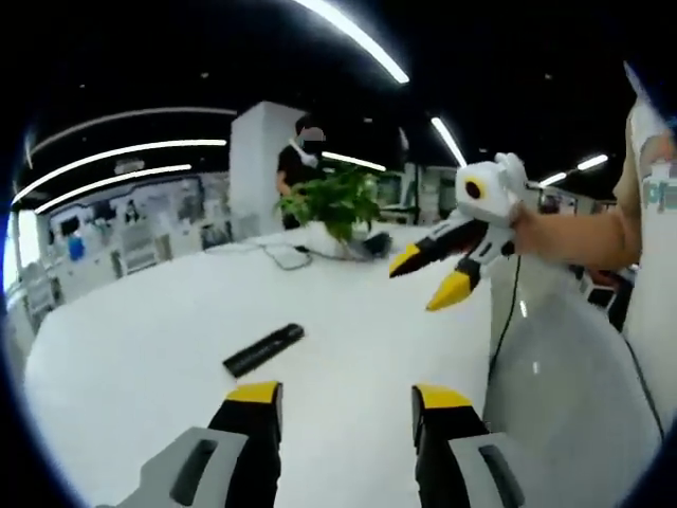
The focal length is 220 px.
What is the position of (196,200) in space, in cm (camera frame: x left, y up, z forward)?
(206.4, 92.8, 241.5)

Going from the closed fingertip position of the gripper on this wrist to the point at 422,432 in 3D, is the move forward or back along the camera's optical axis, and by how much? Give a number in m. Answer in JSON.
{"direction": "back", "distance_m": 0.062}

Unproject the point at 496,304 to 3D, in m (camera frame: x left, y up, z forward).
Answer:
(-0.366, -0.087, 0.464)

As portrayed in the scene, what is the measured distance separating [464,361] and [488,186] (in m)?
0.259

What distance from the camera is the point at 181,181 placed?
2237mm

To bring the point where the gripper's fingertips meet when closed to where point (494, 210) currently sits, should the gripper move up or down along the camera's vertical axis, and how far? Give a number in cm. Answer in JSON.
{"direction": "up", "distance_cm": 11.6}

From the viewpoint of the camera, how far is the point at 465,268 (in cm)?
20.2

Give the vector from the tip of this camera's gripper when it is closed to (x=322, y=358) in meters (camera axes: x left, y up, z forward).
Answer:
(0.038, -0.086, 0.198)

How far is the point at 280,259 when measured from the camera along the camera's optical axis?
76.4cm

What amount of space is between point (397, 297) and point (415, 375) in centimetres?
24.1

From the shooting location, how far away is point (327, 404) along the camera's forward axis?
0.791ft

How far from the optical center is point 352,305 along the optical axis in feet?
1.564

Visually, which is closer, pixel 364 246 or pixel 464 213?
pixel 464 213

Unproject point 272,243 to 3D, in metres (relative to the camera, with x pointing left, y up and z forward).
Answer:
(0.345, 0.113, 0.966)

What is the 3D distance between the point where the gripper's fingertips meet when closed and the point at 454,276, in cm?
13.8

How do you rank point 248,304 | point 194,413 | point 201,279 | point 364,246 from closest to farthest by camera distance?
point 194,413 < point 248,304 < point 201,279 < point 364,246

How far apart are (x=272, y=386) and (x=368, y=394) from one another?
0.205 metres

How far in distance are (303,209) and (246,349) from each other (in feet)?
1.838

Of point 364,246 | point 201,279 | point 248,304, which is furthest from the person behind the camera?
point 364,246

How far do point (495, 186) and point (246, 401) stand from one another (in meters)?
0.277

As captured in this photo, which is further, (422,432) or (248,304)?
(248,304)

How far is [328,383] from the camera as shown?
0.275 meters

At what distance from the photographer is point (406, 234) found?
120.5 centimetres

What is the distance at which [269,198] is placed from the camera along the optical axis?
2440 mm

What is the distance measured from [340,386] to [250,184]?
8.936 ft

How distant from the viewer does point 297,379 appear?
28.0 cm

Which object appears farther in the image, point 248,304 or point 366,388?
point 248,304
